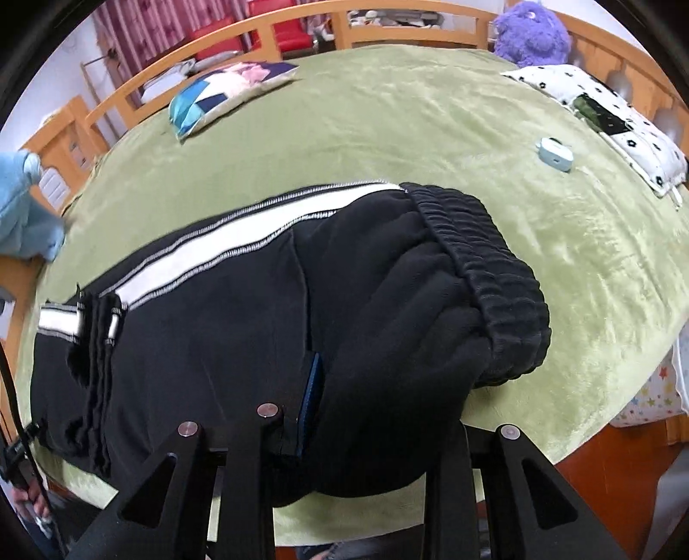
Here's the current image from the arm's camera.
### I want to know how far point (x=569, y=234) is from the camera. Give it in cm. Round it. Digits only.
21

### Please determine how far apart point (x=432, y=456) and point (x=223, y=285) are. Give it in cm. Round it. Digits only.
18

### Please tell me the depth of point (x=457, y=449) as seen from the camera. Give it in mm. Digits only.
61

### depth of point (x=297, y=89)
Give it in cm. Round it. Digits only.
50

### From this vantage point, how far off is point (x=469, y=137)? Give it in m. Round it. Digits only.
0.32

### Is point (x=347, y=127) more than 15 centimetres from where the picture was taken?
yep

